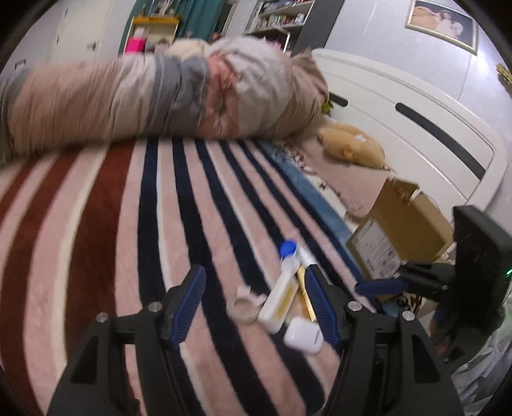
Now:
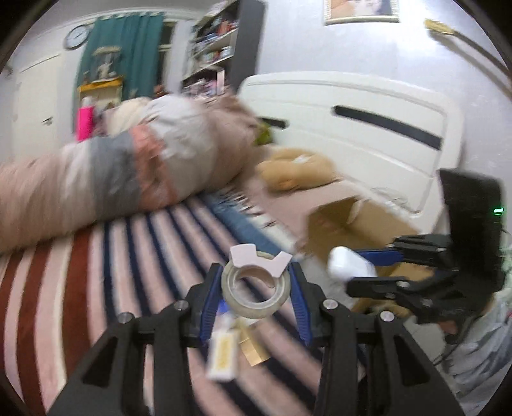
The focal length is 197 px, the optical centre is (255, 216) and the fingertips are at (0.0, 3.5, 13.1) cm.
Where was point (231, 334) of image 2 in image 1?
[293, 280]
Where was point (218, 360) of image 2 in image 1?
[277, 302]
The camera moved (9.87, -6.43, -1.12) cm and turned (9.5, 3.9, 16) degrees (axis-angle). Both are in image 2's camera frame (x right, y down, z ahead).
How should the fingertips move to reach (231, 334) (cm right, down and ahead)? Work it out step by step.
Same point in image 1: (293, 280)
Lens distortion: too large to triangulate
Estimated depth ≈ 25.8 cm
Right of the camera ≈ -3.6 cm
Down from the camera ≈ 17.9 cm
Offset = (right, down, depth) − fingertips = (-3.6, 17.9, 25.8) − (0.0, 3.5, 13.1) = (-3.6, 14.4, 12.7) cm
Would the fingertips close on that exact spot? no
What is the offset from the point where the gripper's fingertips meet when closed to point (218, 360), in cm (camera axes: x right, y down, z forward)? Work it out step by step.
Same point in image 1: (277, 302)
Lens distortion: too large to triangulate
Estimated depth ≈ 21.6 cm
Right of the camera ≈ -5.1 cm
Down from the camera ≈ 20.0 cm
Offset = (right, down, depth) − fingertips = (-5.1, 20.0, 21.6) − (0.0, 3.5, 13.1) = (-5.1, 16.5, 8.5) cm
Would the fingertips close on that exact spot? no
